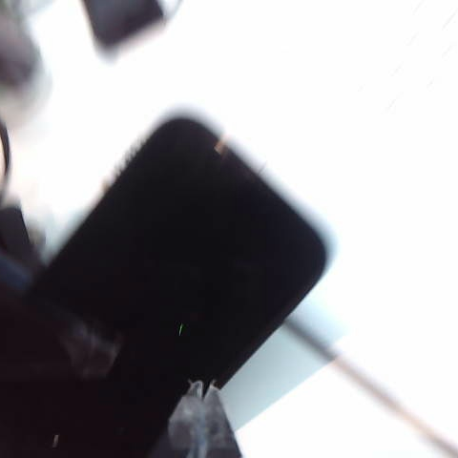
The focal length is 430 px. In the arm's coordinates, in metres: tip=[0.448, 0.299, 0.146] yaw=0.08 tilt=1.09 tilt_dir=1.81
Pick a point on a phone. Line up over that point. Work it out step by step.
Phone: at (187, 285)
Going straight down, the gripper lands at: (294, 437)
Error right in the image ≈ -0.048 m
Error up in the image ≈ 0.067 m
Image right, in the arm's axes = (cos(yaw), sin(yaw)) = (cos(0.08), sin(0.08)) = (0.997, 0.080)
Image up, in the arm's axes = (-sin(yaw), cos(yaw)) = (-0.080, 0.997)
Move = error right · image right + error up · image up = -0.048 · (0.997, 0.080) + 0.067 · (-0.080, 0.997) = (-0.053, 0.063) m
Goal = tip + move = (0.448, 0.299) + (-0.053, 0.063) = (0.395, 0.362) m
Length of the move = √((-0.053)² + 0.063²) = 0.082 m
Lined up already (within 0.02 m)? 0.082 ≥ 0.02, so no
